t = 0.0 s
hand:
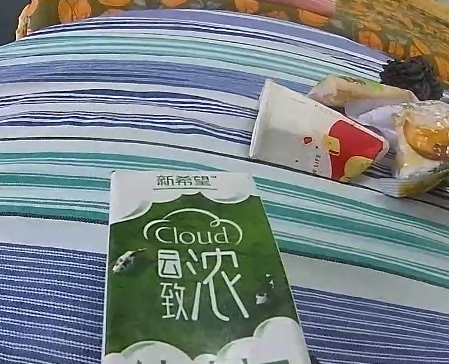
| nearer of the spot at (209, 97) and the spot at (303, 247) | The spot at (303, 247). |
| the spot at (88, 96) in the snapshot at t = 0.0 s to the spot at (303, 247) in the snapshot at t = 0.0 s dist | 16.8 cm. |
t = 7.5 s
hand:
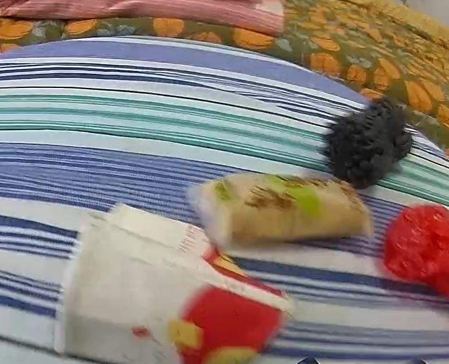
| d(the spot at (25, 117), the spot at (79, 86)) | 5.4 cm. |
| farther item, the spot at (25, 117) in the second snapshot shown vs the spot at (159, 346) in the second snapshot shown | The spot at (25, 117) in the second snapshot shown. |
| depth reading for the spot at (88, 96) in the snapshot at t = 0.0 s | 22.7 cm. |
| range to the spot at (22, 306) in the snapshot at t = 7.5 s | 11.6 cm. |
